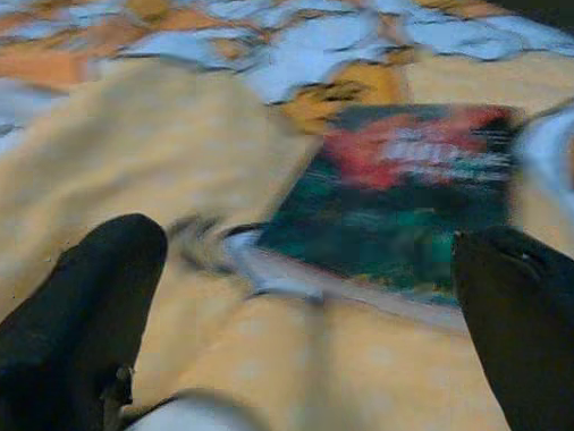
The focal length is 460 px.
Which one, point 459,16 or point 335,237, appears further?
point 459,16

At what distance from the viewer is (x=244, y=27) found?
0.58 metres

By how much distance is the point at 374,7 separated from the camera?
57.7 cm

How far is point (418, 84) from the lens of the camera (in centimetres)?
41.5

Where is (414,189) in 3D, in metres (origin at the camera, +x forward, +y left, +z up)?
(0.299, -0.081, 0.016)

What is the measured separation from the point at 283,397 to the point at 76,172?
17.4cm

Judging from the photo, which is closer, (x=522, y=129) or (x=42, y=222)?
(x=42, y=222)

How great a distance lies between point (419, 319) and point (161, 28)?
531 mm

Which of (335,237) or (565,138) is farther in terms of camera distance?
(565,138)

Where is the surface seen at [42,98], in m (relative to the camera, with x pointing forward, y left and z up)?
(0.358, 0.193, 0.092)

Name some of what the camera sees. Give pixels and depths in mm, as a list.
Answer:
- book [406,184]: 304 mm

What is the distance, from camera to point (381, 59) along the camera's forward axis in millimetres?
460

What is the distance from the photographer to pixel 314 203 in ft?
0.96

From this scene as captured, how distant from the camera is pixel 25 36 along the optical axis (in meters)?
0.64

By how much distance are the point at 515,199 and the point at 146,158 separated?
9.04 inches

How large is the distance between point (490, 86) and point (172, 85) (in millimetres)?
264

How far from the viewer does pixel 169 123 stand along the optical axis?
315mm

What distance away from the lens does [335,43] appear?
50.2 cm
